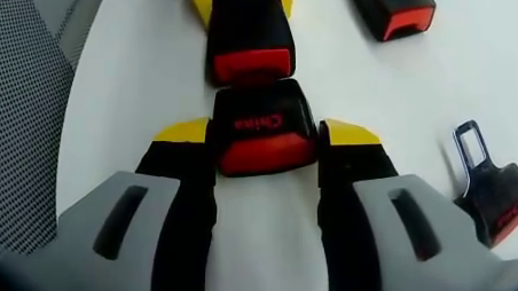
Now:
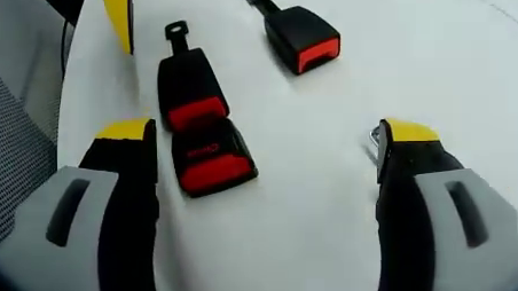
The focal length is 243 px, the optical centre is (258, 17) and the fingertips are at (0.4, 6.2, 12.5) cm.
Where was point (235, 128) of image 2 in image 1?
[303, 96]
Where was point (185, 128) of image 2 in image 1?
[235, 81]
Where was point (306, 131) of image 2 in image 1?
[383, 111]
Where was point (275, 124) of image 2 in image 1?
[349, 96]
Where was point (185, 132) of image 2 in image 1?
[234, 86]
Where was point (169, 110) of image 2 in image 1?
[217, 55]
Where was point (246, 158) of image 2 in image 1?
[314, 140]
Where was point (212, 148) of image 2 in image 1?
[272, 121]
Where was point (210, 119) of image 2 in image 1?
[270, 76]
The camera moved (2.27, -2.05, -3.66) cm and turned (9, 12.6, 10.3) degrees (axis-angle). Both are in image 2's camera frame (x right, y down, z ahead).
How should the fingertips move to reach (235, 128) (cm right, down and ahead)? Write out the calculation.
In image 1: (303, 96)
Lens distortion: too large to triangulate
Estimated depth: about 15.3 cm
Right of the camera: about -1.6 cm
Down from the camera: about 7.7 cm
From the fingertips = (right, down, depth) - fingertips = (-1.6, 7.7, 15.3) - (0.4, 6.2, 12.5) = (-2.0, 1.5, 2.8) cm
Between the fingers? no
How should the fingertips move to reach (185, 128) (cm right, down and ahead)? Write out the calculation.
In image 1: (235, 81)
Lens distortion: too large to triangulate
Estimated depth: about 15.4 cm
Right of the camera: about -5.2 cm
Down from the camera: about 8.0 cm
From the fingertips = (right, down, depth) - fingertips = (-5.2, 8.0, 15.4) - (0.4, 6.2, 12.5) = (-5.6, 1.8, 2.9) cm
Between the fingers? no
